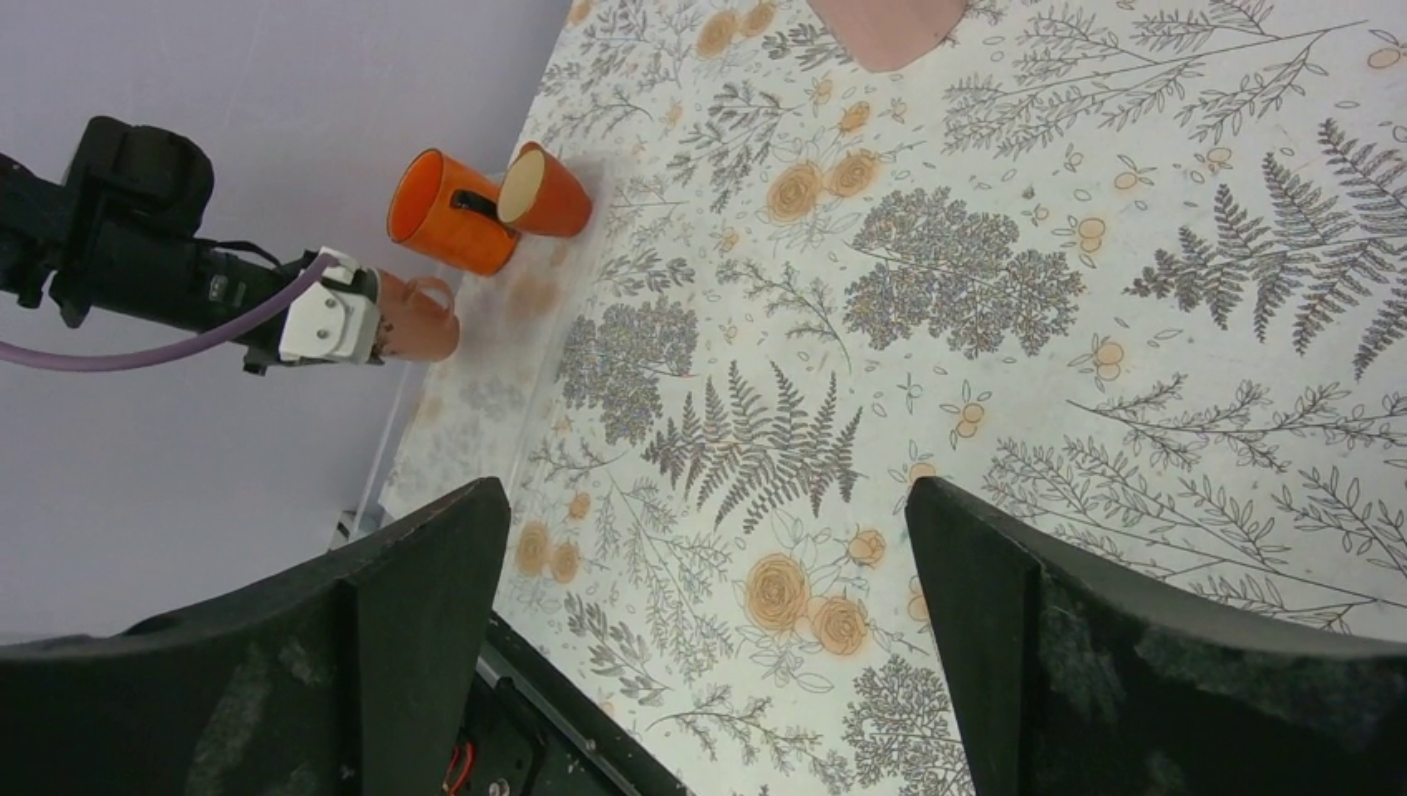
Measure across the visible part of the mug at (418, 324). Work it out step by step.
Real span ~ 6.5 cm
Endpoints: (417, 360), (420, 278)
Span in pixels = sqrt((420 - 417)**2 + (360 - 278)**2) = 82 px
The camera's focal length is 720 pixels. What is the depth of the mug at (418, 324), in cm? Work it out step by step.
Distance from the camera = focal length * real span / span in pixels = 720 * 6.5 / 82 = 57.1 cm
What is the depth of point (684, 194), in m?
0.51
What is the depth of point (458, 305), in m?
0.69
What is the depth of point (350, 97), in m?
0.65
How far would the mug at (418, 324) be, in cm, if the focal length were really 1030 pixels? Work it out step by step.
Distance from the camera = focal length * real span / span in pixels = 1030 * 6.5 / 82 = 81.6 cm
